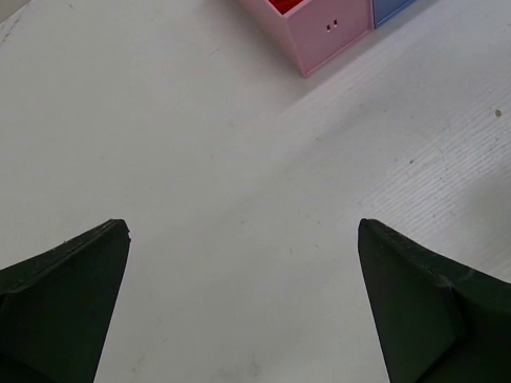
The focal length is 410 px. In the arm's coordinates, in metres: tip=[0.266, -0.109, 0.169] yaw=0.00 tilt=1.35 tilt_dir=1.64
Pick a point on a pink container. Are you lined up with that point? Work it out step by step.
Pink container: pixel (335, 15)
Going straight down, the gripper lands at: (319, 299)
Offset right in the picture ≈ 0.038 m
Offset up in the picture ≈ 0.205 m
Picture right, in the arm's axes = (cos(yaw), sin(yaw)) = (cos(0.00), sin(0.00)) = (1.000, 0.000)
Picture up, in the arm's axes = (-sin(yaw), cos(yaw)) = (0.000, 1.000)
Move = offset right × picture right + offset up × picture up = 0.038 × (1.000, 0.000) + 0.205 × (0.000, 1.000) = (0.038, 0.205) m
New position = tip + move = (0.266, -0.109) + (0.038, 0.205) = (0.304, 0.096) m
Length of the move = √(0.038² + 0.205²) = 0.208 m
Lined up (within 0.02 m)? 0.208 ≥ 0.02, so no
